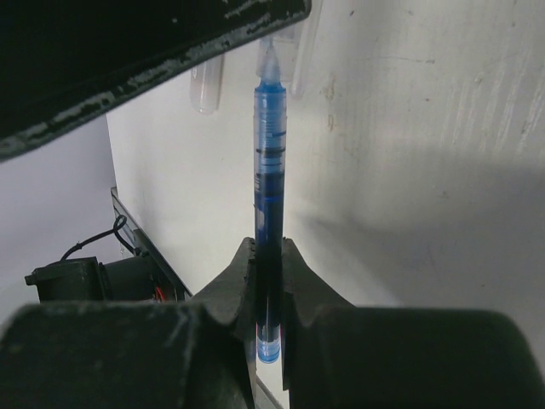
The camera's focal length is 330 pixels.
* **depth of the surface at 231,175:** 22.1 cm
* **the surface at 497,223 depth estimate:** 9.2 cm
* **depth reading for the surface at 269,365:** 23.1 cm
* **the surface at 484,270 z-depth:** 9.7 cm
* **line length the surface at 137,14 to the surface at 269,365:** 22.5 cm
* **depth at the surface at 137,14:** 6.3 cm
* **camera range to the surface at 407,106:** 10.7 cm
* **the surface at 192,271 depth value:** 32.9 cm
